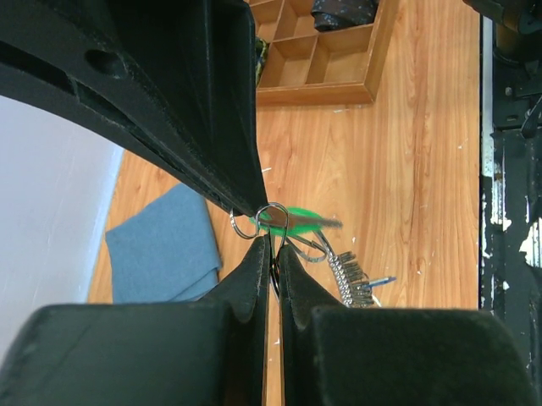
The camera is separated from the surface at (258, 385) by 2.6 inches.
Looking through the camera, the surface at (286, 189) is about 19.5 inches away.
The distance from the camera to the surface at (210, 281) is 20.1 inches.
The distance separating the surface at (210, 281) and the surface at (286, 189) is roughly 7.3 inches.
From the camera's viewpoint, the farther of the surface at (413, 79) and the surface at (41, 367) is the surface at (413, 79).
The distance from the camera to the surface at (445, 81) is 16.2 inches.
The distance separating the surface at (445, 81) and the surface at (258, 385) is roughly 17.7 inches.
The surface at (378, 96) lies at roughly 17.9 inches from the camera.
